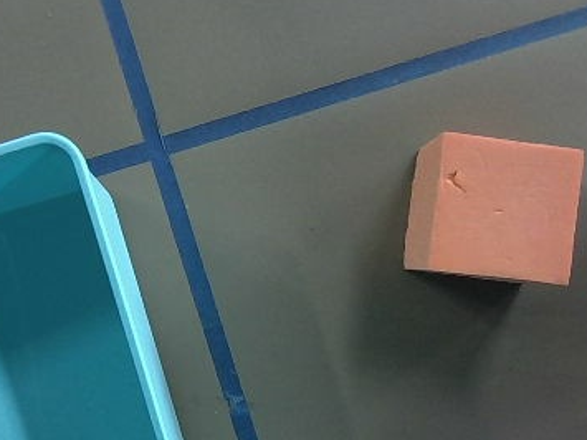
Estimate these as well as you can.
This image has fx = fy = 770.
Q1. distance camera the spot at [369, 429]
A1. about 387 mm

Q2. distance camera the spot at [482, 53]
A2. about 400 mm

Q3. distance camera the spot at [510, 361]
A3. about 393 mm

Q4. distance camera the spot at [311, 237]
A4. about 390 mm

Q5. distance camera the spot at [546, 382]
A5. about 394 mm

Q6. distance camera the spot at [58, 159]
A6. about 309 mm

